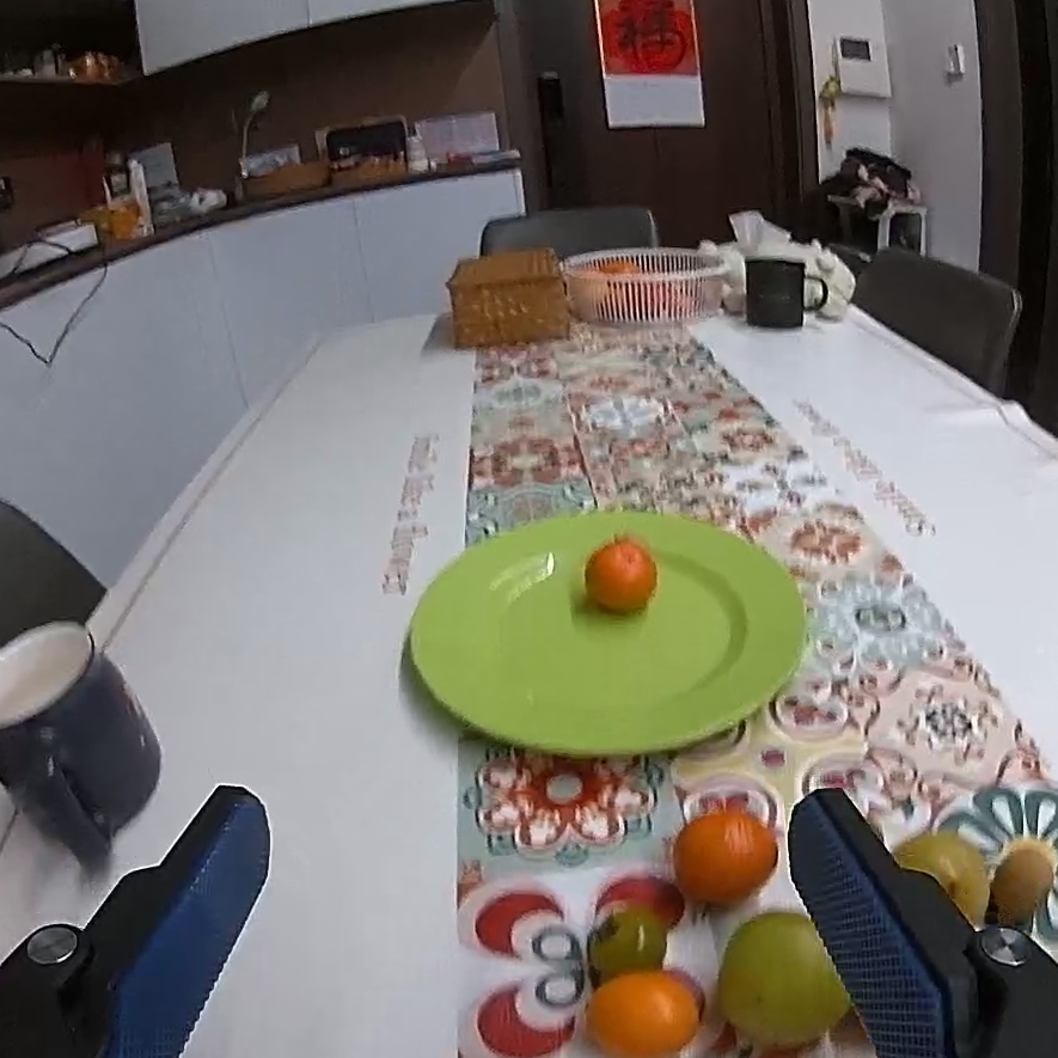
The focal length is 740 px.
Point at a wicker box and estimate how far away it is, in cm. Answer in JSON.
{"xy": [507, 300], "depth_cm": 91.8}
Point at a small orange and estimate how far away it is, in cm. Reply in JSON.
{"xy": [726, 850], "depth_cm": 25.1}
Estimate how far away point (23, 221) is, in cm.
141.1
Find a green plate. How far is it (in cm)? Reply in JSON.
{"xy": [513, 650], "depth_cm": 40.7}
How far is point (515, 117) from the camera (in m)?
1.856
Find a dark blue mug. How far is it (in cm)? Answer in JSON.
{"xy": [74, 747], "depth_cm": 29.0}
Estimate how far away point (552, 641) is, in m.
0.411
